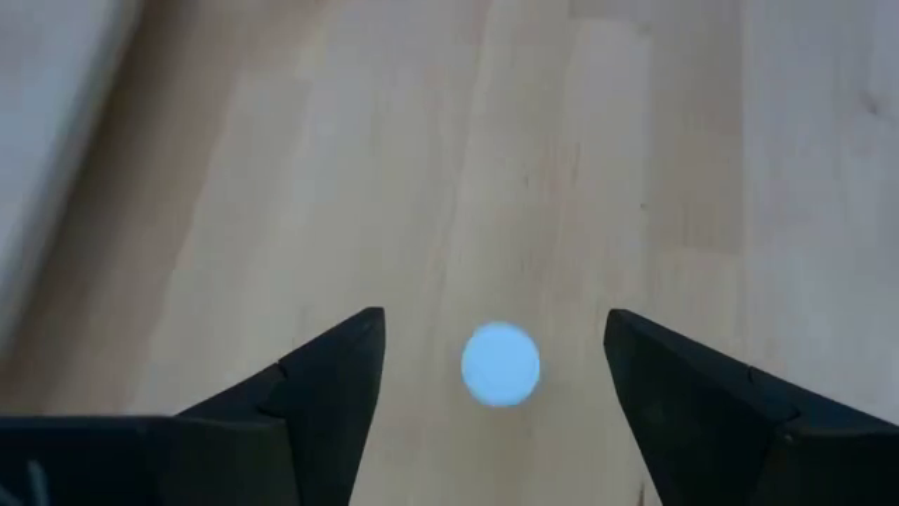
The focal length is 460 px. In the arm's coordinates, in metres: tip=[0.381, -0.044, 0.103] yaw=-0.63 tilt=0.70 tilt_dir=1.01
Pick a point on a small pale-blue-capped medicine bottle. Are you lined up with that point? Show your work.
Small pale-blue-capped medicine bottle: at (500, 361)
Where the gripper would land, going straight down: (491, 361)
Offset right in the picture ≈ 0.003 m
Offset up in the picture ≈ 0.000 m
Picture right, in the arm's axes = (cos(yaw), sin(yaw)) = (cos(-0.63), sin(-0.63)) = (0.808, -0.589)
Picture up, in the arm's axes = (-sin(yaw), cos(yaw)) = (0.589, 0.808)
Move = offset right × picture right + offset up × picture up = 0.003 × (0.808, -0.589) + 0.000 × (0.589, 0.808) = (0.002, -0.002) m
New position = tip + move = (0.381, -0.044) + (0.002, -0.002) = (0.383, -0.046) m
Distance to move = √(0.002² + (-0.002)²) = 0.003 m
Lined up (within 0.02 m)? 0.003 < 0.02, so yes
